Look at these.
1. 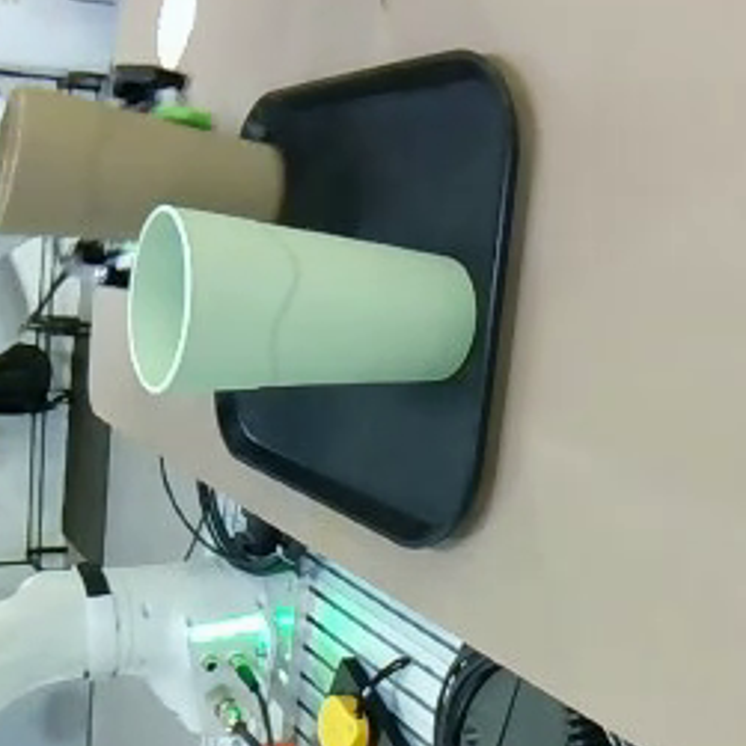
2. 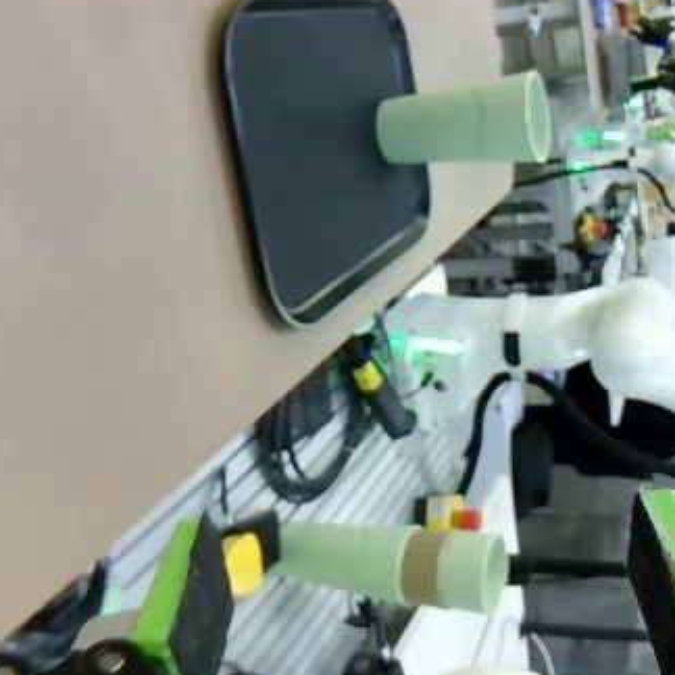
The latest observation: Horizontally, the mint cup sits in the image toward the right.
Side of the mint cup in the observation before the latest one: left.
